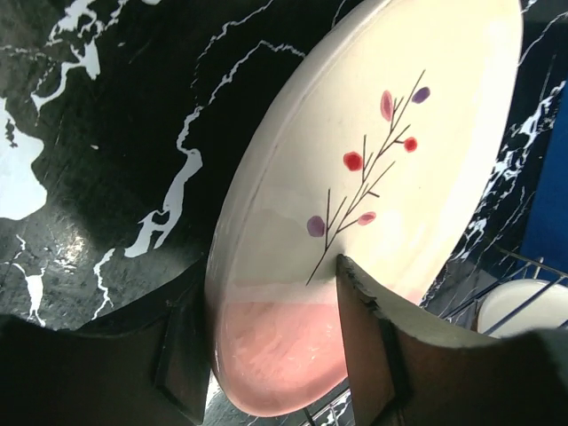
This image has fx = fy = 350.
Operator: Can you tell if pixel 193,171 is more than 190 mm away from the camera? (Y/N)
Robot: N
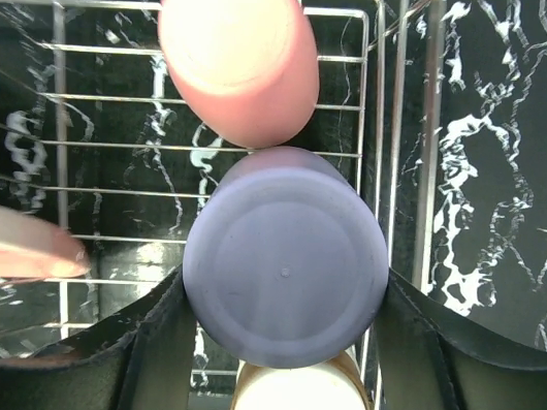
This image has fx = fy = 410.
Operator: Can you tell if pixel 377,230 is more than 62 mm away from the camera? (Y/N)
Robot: Y
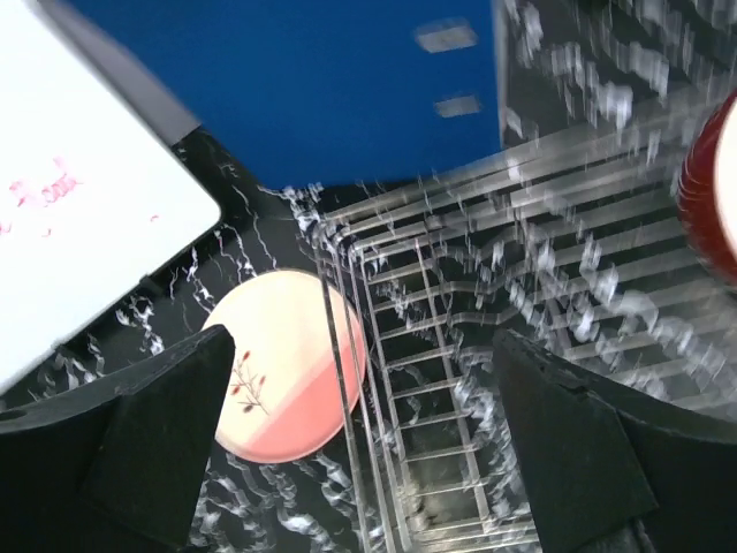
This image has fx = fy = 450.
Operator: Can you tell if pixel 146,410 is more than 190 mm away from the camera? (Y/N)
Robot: N
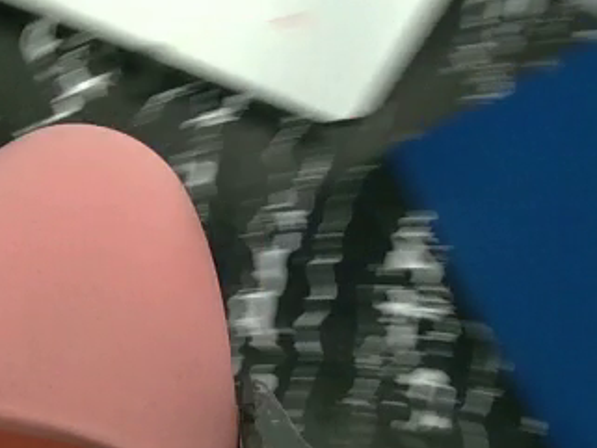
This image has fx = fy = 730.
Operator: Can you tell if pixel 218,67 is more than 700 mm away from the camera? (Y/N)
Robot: N
